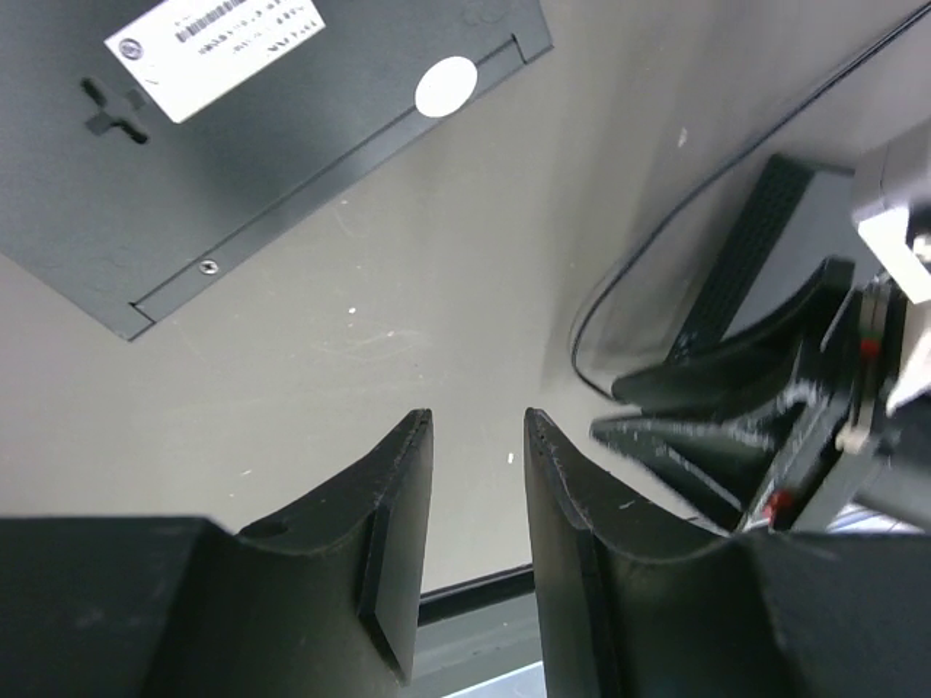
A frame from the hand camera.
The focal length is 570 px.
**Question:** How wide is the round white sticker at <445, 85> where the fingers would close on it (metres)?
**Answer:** I'd say 0.014 metres.

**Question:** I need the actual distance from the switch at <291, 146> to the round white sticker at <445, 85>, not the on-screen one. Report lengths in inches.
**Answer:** Estimated: 1.9 inches.

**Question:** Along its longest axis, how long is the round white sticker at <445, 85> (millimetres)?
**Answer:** That's around 21 millimetres.

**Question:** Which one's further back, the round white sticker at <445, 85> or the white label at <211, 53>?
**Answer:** The round white sticker.

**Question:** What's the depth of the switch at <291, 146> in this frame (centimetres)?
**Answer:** Approximately 15.8 centimetres.

